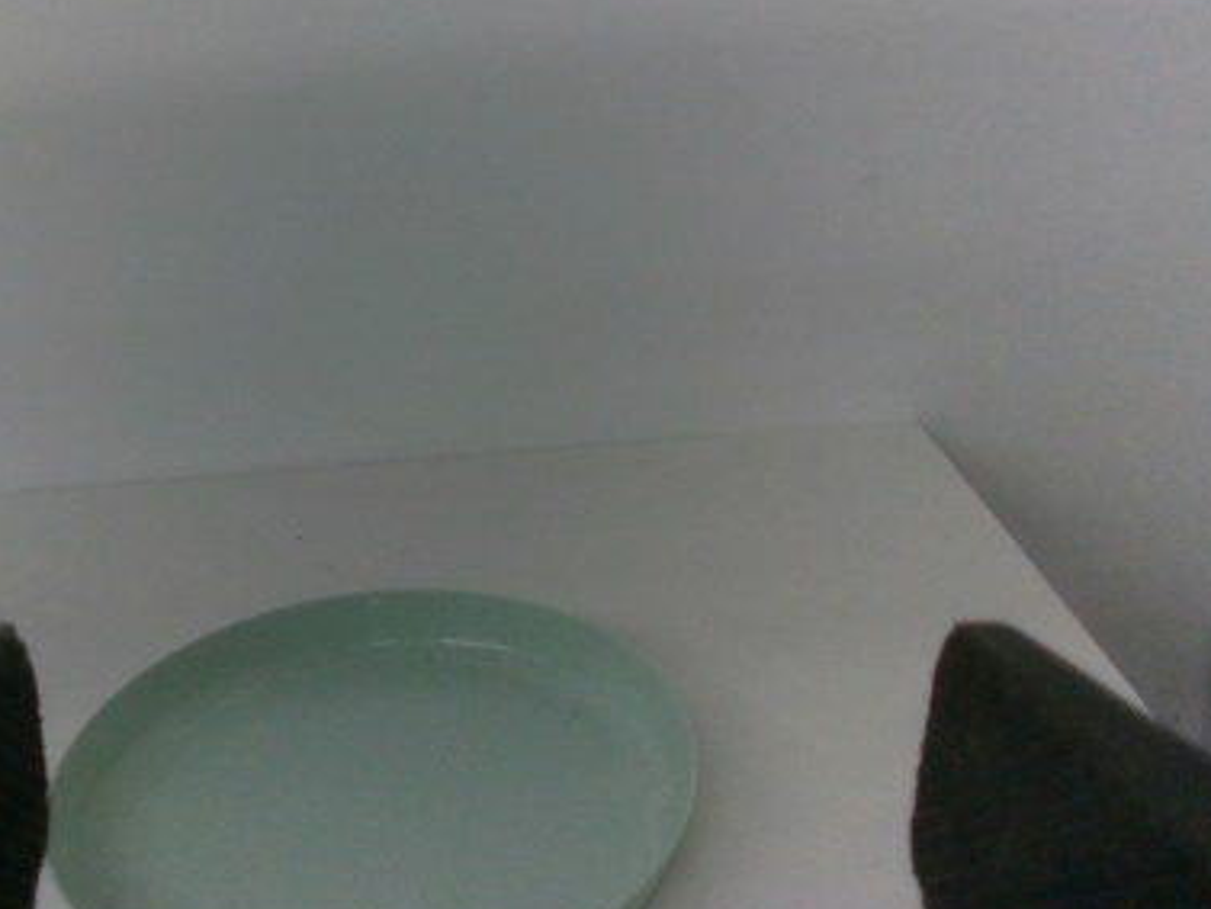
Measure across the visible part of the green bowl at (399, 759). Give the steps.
Actual size ≈ 19.3 cm
Edges: (65, 758), (695, 758)
Size in pixels = 695 - 65 = 630 px
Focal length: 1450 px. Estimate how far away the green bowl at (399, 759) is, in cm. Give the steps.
Distance = focal length · actual size / size in pixels = 1450 · 19.3 / 630 = 44.4 cm
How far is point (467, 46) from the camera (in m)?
0.610
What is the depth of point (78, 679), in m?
0.521
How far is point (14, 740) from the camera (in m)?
0.110
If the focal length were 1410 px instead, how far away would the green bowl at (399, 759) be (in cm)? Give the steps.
Distance = focal length · actual size / size in pixels = 1410 · 19.3 / 630 = 43.2 cm
